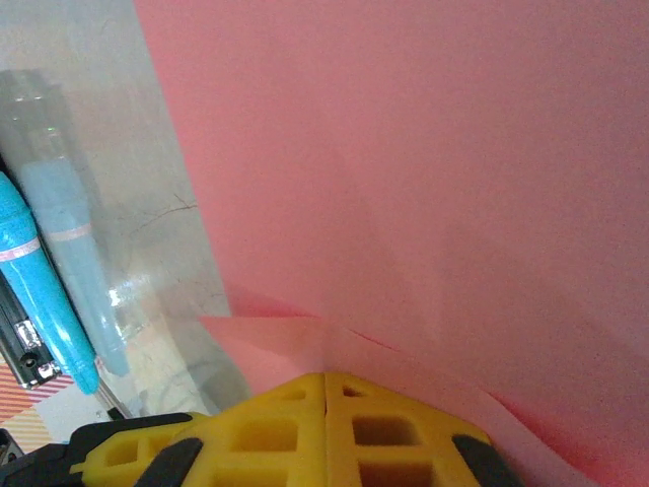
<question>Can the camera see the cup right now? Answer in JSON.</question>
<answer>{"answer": false}</answer>
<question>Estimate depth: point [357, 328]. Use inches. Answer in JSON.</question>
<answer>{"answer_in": 3.0}</answer>
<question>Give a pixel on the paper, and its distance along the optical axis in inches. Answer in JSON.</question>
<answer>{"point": [436, 171], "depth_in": 2.1}</answer>
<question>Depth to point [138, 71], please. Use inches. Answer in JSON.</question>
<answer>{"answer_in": 4.1}</answer>
